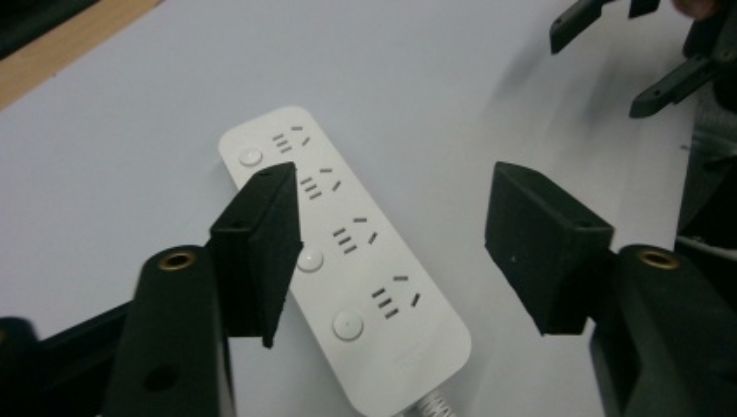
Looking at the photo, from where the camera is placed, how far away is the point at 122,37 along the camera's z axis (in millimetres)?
359

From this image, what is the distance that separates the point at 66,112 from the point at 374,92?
0.255m

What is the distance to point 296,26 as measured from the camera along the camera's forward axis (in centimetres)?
36.9

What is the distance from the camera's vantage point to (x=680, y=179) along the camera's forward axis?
0.272m

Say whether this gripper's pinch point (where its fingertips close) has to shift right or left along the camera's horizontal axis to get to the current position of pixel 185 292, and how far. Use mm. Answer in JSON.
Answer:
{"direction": "left", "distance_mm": 37}

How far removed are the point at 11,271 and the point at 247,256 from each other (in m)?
0.262

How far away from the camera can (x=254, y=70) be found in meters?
0.336

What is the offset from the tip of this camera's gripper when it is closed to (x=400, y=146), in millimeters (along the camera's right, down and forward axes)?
(20, -43, 182)

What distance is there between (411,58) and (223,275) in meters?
0.314

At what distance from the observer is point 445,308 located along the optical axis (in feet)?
0.635

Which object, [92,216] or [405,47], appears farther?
[405,47]

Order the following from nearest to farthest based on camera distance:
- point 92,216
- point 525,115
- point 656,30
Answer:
point 92,216 < point 525,115 < point 656,30

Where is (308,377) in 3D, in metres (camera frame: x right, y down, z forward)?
(-0.033, 0.092, 0.205)

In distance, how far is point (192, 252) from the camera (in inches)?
3.03

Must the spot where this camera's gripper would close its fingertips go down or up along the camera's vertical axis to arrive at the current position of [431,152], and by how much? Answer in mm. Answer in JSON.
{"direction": "up", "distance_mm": 38}

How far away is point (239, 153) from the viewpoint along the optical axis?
0.245 metres

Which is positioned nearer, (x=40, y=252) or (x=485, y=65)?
(x=40, y=252)

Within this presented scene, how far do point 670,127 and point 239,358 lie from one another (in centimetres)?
35.7

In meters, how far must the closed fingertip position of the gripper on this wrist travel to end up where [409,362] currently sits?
0.107

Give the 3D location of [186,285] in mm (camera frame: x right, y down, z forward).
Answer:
(-33, 14, 68)

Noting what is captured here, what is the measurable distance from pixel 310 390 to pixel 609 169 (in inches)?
10.08

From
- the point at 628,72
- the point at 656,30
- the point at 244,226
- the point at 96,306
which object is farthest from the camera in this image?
the point at 656,30

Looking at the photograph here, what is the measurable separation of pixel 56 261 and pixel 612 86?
443 millimetres

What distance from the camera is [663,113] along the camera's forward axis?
306mm

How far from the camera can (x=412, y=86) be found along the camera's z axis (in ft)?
1.067

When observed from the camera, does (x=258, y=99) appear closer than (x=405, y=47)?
Yes

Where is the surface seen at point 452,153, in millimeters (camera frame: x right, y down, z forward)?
(64, -42, 286)
